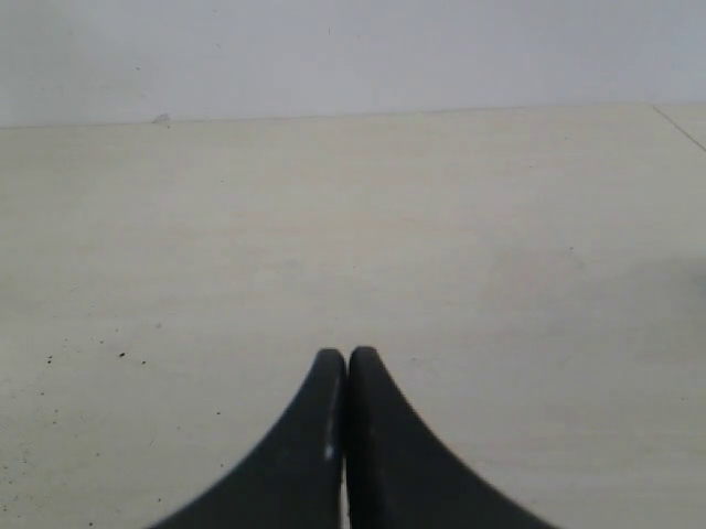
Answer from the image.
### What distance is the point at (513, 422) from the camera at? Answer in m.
0.299m from the camera.

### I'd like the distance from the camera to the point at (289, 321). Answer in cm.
The depth is 37.3cm.

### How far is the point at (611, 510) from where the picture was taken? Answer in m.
It's roughly 0.257m from the lens.

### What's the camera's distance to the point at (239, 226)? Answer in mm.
Depth: 475mm.

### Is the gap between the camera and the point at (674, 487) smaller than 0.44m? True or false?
true

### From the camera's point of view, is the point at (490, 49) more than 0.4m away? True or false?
true

